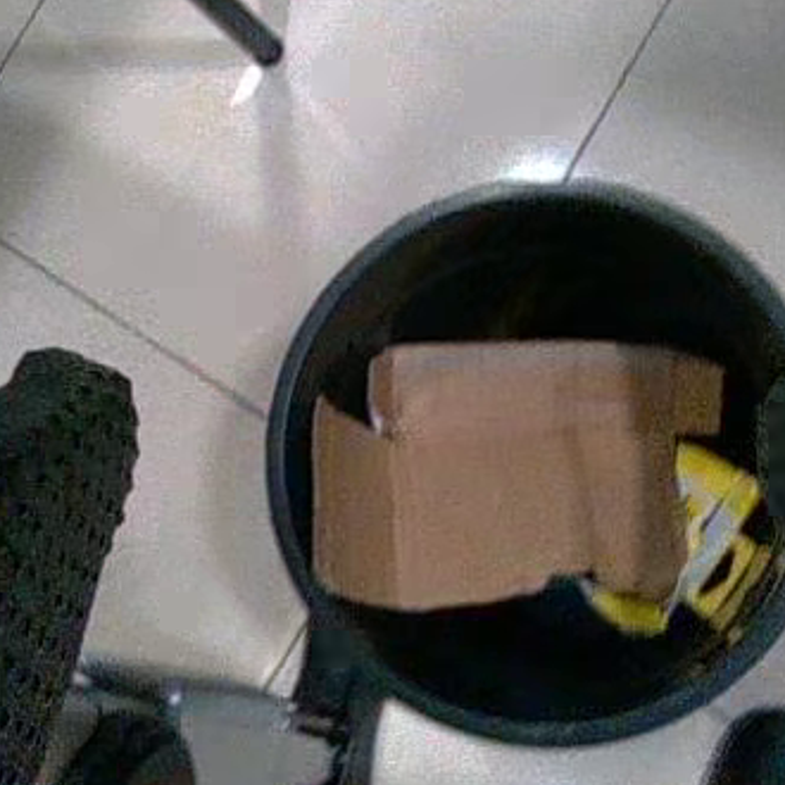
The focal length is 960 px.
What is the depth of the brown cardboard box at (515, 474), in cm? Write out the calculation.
Physical span ≈ 20.0 cm
Edges: (315, 478), (674, 471)
Span in the image = √((674 − 315)² + (478 − 471)²) = 359 px
Depth = focal length × physical span ÷ span in the image = 960 × 20.0 ÷ 359 = 53.5 cm
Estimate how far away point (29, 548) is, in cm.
7.6
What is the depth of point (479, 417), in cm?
53.1
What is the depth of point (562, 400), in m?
0.53
